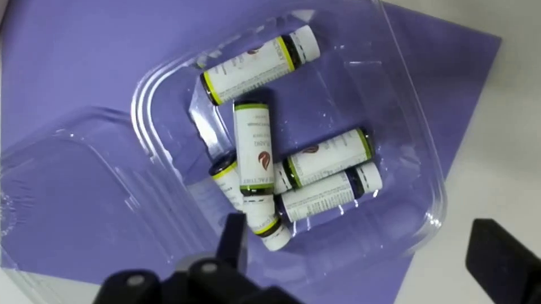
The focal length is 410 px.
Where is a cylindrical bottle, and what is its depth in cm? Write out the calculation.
Location: (271, 60)
Endpoints: (206, 91), (316, 39)
Size in pixels = sqrt((316 - 206)**2 + (91 - 39)**2) = 122 px
Physical size ~ 7.8 cm
Depth = focal length * physical size / size in pixels = 410 * 7.8 / 122 = 26.2 cm
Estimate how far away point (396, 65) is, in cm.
29.2
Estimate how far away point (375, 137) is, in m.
0.309
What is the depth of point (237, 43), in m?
0.278
